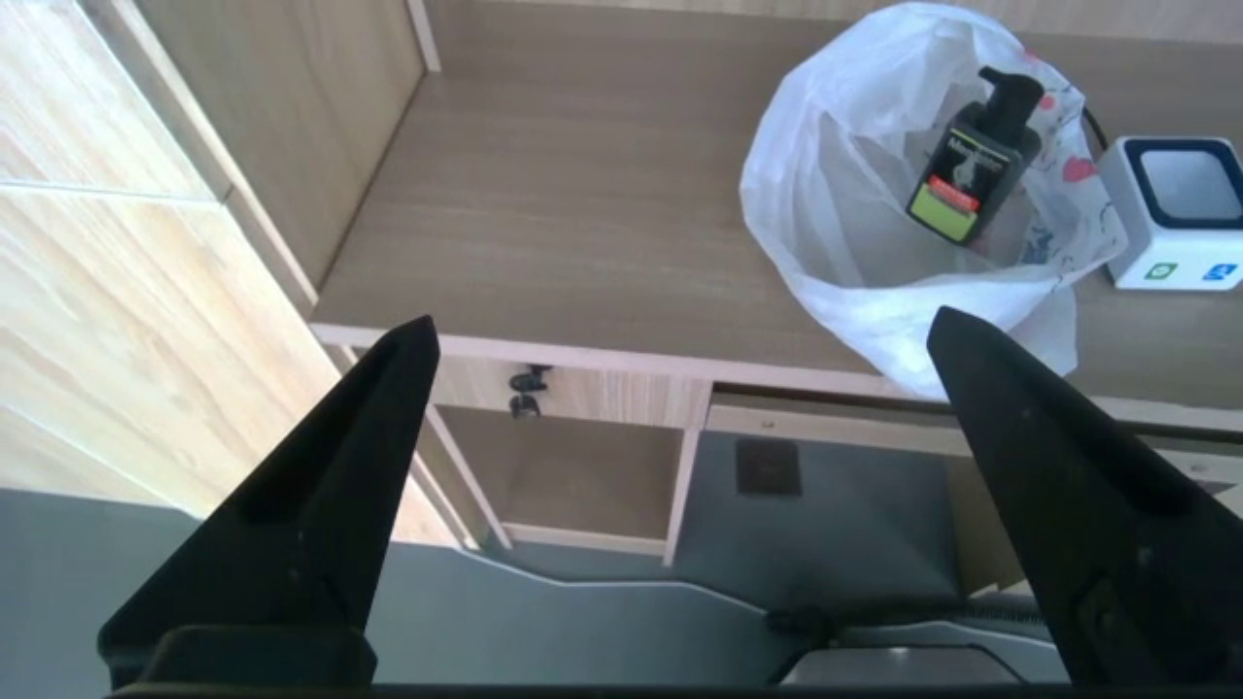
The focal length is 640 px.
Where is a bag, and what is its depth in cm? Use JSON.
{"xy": [865, 105], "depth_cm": 55.1}
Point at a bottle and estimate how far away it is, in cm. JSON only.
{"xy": [985, 152], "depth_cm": 45.3}
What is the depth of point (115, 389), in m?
0.650
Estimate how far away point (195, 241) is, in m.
0.418
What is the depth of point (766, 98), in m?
0.621
